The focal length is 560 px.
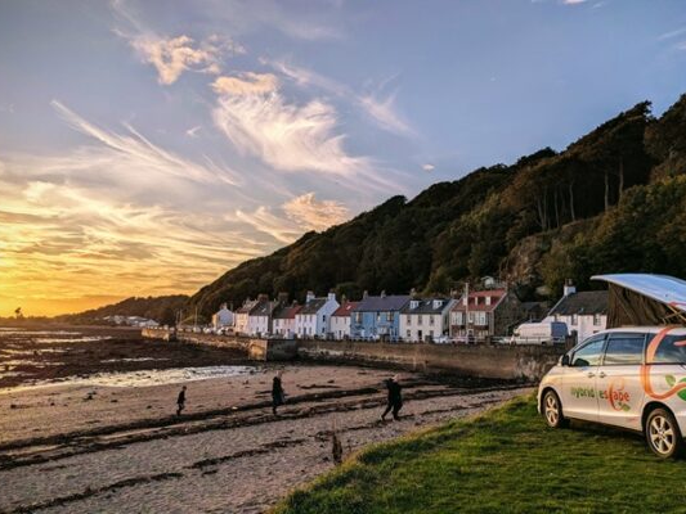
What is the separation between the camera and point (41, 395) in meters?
37.1

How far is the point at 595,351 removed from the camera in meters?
10.4

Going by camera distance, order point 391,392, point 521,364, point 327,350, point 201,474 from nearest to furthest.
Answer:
point 201,474 → point 391,392 → point 521,364 → point 327,350

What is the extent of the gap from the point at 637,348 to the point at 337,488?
5.55 meters

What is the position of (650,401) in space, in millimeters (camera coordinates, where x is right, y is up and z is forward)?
(4996, -2353, 8703)

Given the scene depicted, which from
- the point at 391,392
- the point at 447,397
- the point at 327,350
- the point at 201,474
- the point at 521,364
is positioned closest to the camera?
the point at 201,474

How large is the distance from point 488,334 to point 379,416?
43.8 m

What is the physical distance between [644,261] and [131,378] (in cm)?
5063

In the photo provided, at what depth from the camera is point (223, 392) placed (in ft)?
123

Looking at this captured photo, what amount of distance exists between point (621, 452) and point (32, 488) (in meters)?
14.1

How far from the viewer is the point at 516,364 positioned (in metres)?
43.0

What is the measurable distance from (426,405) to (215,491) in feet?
51.5

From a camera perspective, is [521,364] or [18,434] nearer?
[18,434]

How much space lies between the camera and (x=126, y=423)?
25.4 meters

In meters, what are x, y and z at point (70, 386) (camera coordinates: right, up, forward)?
(-20.03, -9.55, 42.61)

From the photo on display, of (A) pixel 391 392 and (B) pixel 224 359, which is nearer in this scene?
(A) pixel 391 392

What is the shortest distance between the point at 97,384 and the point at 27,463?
27088 mm

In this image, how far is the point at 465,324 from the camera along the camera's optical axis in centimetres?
6815

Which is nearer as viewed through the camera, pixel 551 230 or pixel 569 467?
pixel 569 467

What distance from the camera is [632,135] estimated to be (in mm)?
77155

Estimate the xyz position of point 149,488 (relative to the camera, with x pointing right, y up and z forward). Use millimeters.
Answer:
(-4519, -5474, 13468)

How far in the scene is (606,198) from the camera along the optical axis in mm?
74393

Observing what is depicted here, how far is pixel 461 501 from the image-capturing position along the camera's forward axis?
7.30m
